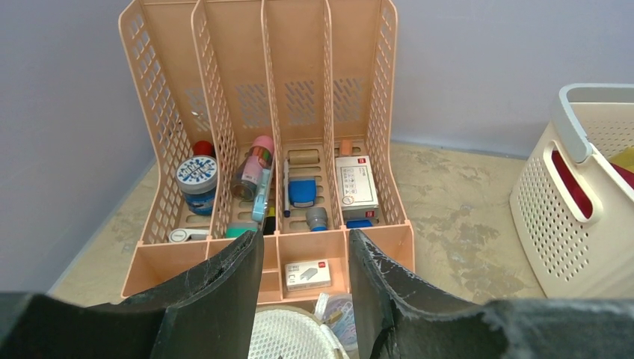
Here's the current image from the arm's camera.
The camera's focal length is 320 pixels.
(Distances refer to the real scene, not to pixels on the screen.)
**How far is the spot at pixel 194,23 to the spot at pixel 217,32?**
approximately 3.2 inches

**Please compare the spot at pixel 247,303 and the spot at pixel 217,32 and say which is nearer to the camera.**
the spot at pixel 247,303

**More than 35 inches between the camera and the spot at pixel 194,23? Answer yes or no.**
no

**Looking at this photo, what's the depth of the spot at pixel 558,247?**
approximately 15.2 inches

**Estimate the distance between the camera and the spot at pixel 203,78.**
approximately 15.5 inches

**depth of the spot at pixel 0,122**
approximately 14.5 inches

